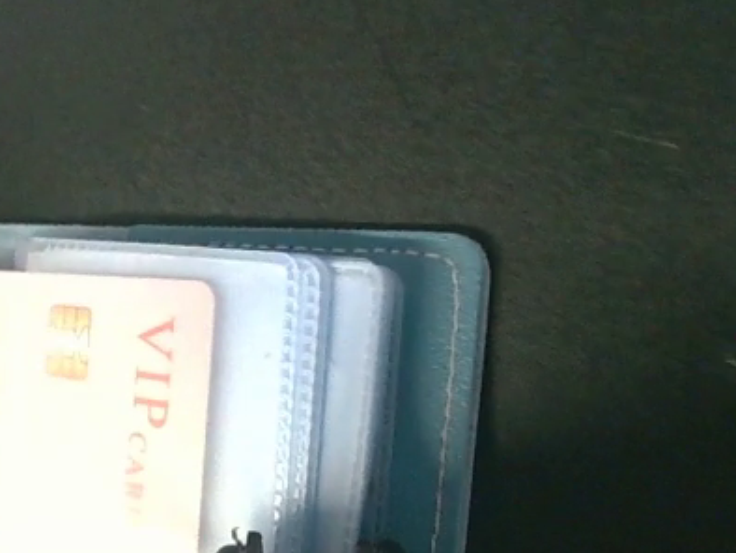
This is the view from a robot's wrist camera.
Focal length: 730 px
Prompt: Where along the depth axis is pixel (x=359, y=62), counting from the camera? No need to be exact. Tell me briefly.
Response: About 11 cm from the camera.

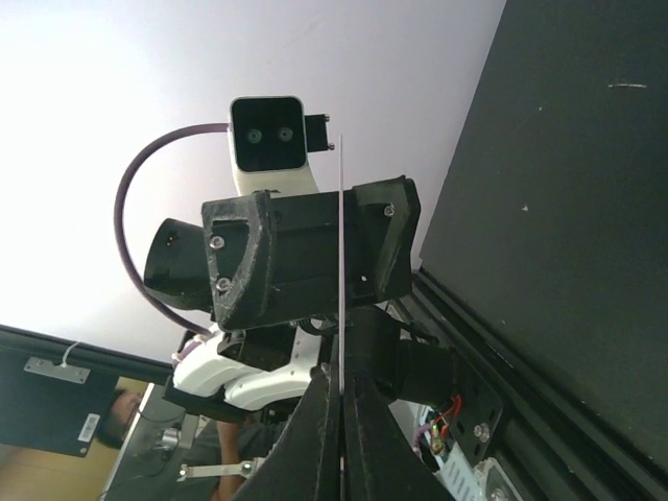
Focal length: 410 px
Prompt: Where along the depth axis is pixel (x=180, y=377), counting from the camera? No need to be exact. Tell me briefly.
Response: About 49 cm from the camera.

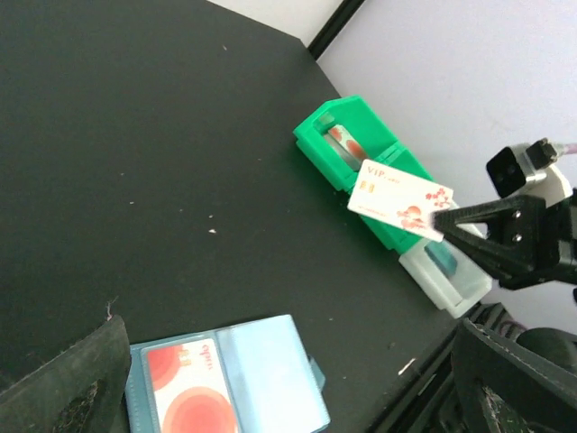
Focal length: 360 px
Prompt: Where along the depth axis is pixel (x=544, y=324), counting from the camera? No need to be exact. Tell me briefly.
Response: About 66 cm from the camera.

